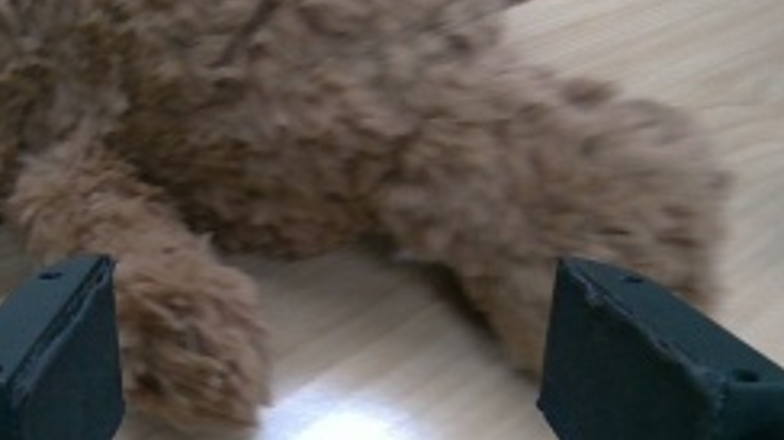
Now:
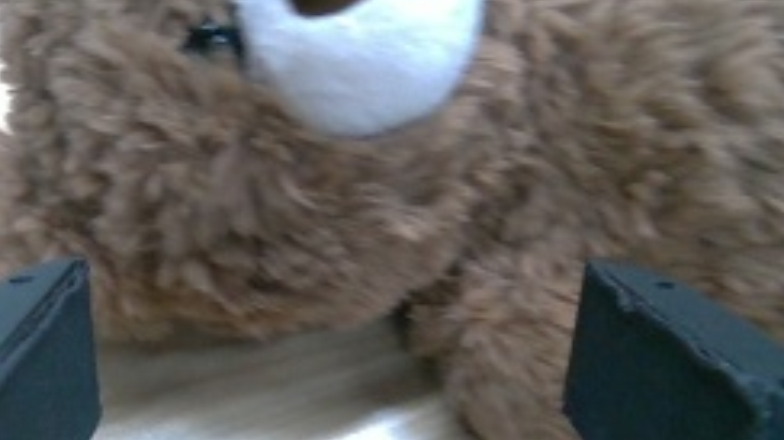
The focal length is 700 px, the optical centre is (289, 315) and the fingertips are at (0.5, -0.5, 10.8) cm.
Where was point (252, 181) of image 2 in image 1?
out of view
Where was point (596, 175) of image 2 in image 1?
[88, 67]
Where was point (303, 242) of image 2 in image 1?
out of view
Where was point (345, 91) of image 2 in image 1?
out of view
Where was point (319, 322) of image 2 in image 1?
out of view
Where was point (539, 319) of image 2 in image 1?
[68, 192]
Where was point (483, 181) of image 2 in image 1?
out of view
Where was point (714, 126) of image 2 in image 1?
[147, 15]
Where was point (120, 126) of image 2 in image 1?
out of view
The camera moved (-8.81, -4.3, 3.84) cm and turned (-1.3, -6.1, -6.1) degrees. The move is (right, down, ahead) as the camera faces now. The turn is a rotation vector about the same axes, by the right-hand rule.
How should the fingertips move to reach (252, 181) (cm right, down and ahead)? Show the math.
Same point in image 1: out of view, so can't triangulate
Estimated depth ≈ 13.5 cm
Right of the camera = (x - centre x) * depth / focal length = (252 - 289) * 13.5 / 700 = -0.7 cm
Down from the camera = (y - centre y) * depth / focal length = (181 - 315) * 13.5 / 700 = -2.6 cm
Offset = (right, down, depth) - fingertips = (-0.7, -2.6, 13.5) - (0.5, -0.5, 10.8) = (-1.2, -2.1, 2.7) cm
If I closed now, would that point be between the fingertips? no
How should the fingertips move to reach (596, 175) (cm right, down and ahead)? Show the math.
Same point in image 1: (88, 67)
Lens distortion: small
Without the rotation = (88, 67) rotated by (1.3, 6.1, 6.1) degrees = (193, 39)
Disparity in x = 193 - 596 = -403 px
Pixels from centre = 193 - 289 = -96 px
Depth = (focal length * move right - pixels from centre * move ahead) / disparity = (700 * (-8.81) - (-96) * 3.84) / (-403) = (-6167 - (-368.64)) / (-403) = -5798.36 / (-403) = 14.4 cm
Right of the camera = (x - centre x) * depth / focal length = (596 - 289) * 14.4 / 700 = 6.3 cm
Down from the camera = (y - centre y) * depth / focal length = (175 - 315) * 14.4 / 700 = -2.9 cm
Offset = (right, down, depth) - fingertips = (6.3, -2.9, 14.4) - (0.5, -0.5, 10.8) = (5.8, -2.4, 3.6) cm
If I closed now, would that point be between the fingertips? no
